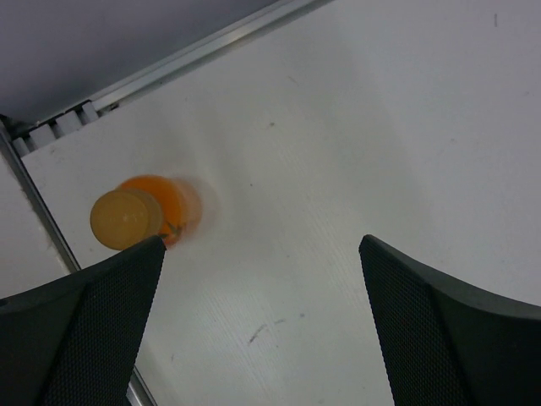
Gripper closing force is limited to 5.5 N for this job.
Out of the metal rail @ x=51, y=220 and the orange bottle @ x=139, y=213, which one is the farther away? metal rail
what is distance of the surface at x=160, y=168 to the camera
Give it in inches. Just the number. 12.7
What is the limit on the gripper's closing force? 5.5 N
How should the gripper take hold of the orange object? Gently, by its sides.
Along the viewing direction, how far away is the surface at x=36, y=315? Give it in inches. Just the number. 2.9
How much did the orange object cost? The photo can't show what the orange object cost.
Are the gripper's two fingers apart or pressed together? The two gripper fingers are apart.
